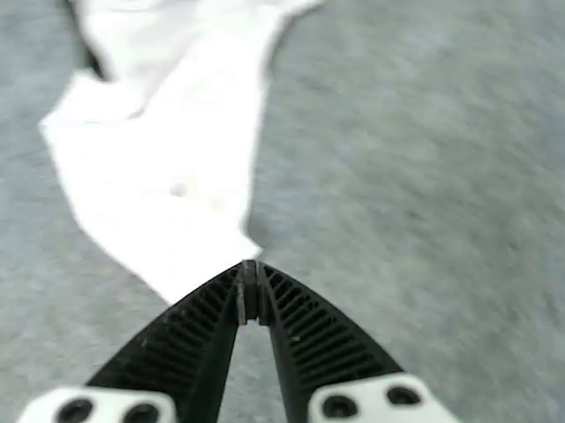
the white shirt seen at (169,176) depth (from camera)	24.3 cm.
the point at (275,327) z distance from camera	10.2 cm.
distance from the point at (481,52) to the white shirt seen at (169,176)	20.1 cm.
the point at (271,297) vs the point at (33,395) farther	The point at (33,395).
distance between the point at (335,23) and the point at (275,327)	19.2 cm.
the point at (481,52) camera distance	23.9 cm.
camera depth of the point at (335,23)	23.2 cm.
